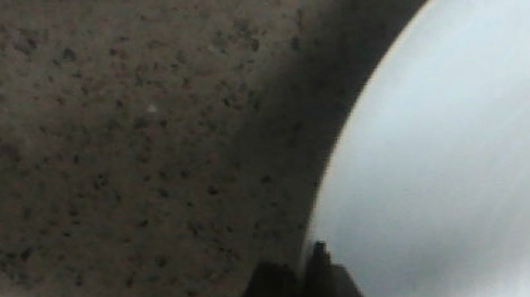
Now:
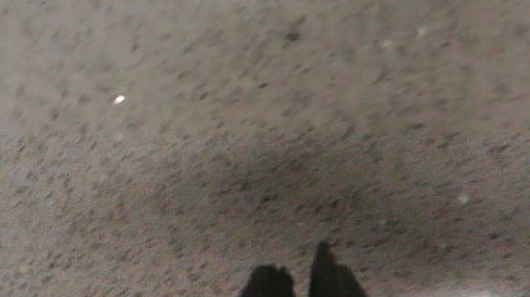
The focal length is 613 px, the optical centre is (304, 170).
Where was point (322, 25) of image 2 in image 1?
out of view
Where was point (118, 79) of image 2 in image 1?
out of view
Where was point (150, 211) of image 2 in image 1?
out of view
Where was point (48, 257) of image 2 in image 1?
out of view
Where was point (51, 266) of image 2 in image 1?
out of view
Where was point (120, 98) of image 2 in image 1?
out of view
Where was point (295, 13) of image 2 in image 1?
out of view
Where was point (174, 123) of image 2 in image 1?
out of view
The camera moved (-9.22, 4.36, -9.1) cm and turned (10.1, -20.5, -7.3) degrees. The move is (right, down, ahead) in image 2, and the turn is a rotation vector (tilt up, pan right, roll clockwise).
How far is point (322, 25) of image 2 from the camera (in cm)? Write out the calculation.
In image 1: out of view, so can't triangulate
Depth by eye ~ 25.2 cm
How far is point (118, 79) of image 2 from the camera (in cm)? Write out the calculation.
In image 1: out of view, so can't triangulate
Depth by eye ~ 25.6 cm
